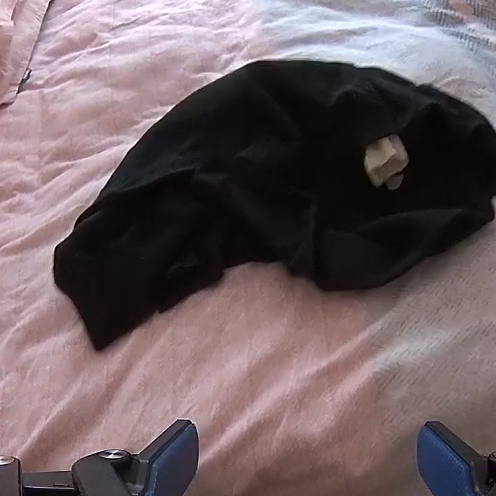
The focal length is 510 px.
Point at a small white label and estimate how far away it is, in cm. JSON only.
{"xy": [386, 158], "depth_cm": 42.3}
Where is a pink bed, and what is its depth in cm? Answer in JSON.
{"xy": [310, 370], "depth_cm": 40.6}
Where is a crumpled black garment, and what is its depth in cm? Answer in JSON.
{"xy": [269, 192], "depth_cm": 44.9}
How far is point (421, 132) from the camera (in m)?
0.425
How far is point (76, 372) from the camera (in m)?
0.448
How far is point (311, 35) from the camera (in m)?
0.614
